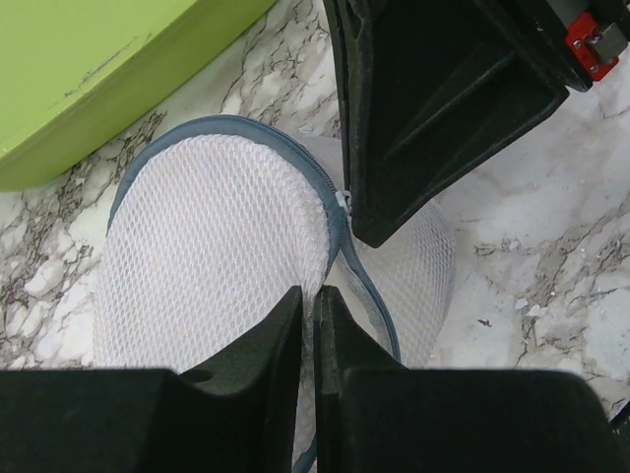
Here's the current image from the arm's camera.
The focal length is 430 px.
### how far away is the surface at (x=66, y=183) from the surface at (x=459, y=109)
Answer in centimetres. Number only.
33.5

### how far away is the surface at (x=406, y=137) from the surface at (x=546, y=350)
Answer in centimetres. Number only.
20.2

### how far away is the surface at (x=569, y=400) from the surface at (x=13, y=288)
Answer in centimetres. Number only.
42.3

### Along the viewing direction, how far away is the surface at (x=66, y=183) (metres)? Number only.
0.357

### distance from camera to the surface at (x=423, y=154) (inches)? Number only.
5.6

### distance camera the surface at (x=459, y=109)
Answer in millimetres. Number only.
134

